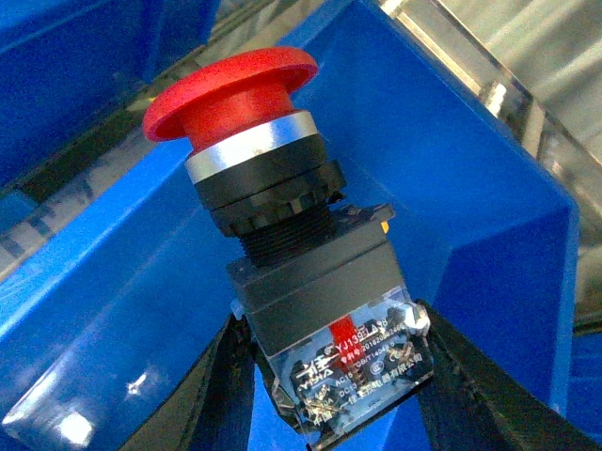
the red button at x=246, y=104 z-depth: 8 cm
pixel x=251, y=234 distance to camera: 8 cm
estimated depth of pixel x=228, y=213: 8 cm
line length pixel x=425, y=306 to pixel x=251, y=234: 5 cm
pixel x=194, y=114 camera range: 8 cm
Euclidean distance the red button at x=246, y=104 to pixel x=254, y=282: 4 cm
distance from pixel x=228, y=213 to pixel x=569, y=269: 40 cm
